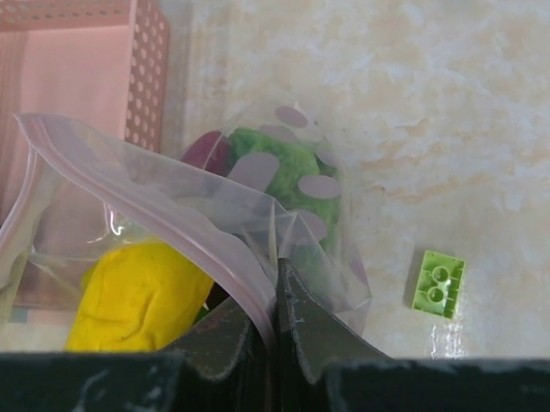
- Is the green block near (x=441, y=272) closer to the right or left edge of the photo?
= right
- Turning the camera which way, right or left, would fail to move the basket near (x=54, y=53) toward the centre of the frame?
= right
- If only the green block near (x=441, y=272) can be moved, which way, right or left, should it go in the camera image to line up with the gripper?
= left
- Suppose a camera move to centre the basket near (x=54, y=53) is too small. Which side of centre will the basket near (x=54, y=53) still be on, right or left?
= left
